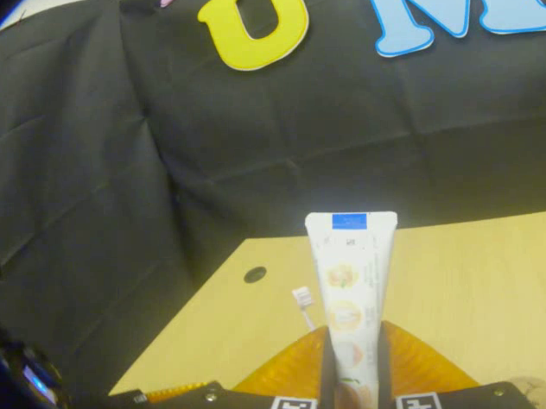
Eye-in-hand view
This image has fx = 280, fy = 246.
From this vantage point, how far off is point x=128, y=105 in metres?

0.891 metres

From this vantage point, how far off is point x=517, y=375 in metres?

0.145 metres

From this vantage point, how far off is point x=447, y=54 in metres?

0.355 metres

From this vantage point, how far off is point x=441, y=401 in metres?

0.051 metres

